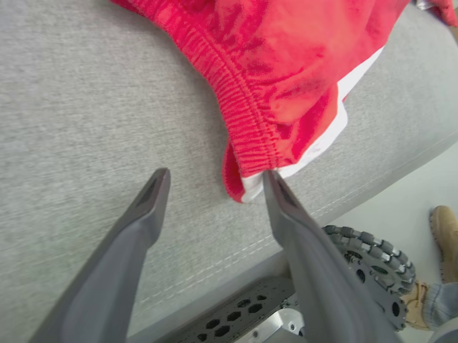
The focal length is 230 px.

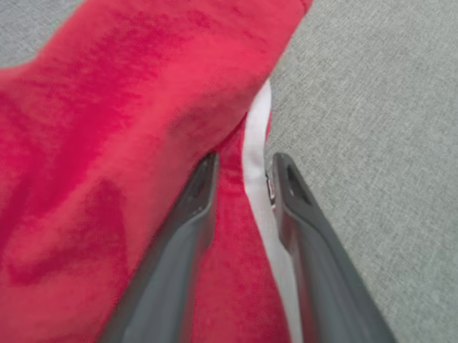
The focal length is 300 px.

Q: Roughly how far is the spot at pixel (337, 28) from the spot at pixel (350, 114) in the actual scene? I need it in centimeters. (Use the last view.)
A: 6.0 cm
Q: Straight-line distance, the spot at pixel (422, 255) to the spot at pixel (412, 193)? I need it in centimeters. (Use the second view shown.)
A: 2.6 cm
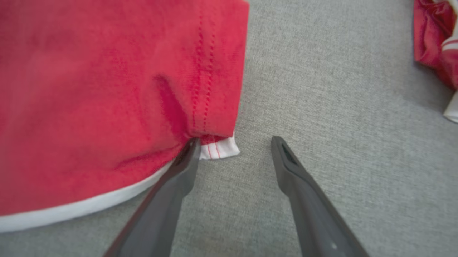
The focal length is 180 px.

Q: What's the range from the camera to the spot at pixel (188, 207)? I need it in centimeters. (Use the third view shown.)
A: 9.4 cm
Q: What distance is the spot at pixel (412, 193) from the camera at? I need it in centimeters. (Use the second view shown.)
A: 12.9 cm
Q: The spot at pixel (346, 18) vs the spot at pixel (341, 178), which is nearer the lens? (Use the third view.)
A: the spot at pixel (341, 178)
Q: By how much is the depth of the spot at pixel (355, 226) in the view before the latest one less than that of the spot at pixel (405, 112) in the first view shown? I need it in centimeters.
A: 13.9 cm
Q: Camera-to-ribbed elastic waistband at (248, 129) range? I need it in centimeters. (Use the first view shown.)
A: 11.9 cm
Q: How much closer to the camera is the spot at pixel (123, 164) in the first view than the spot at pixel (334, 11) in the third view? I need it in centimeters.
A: 3.4 cm
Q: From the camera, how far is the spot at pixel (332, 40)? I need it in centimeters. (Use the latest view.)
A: 13.2 cm
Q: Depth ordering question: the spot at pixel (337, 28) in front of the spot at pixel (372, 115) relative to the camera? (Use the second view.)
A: no
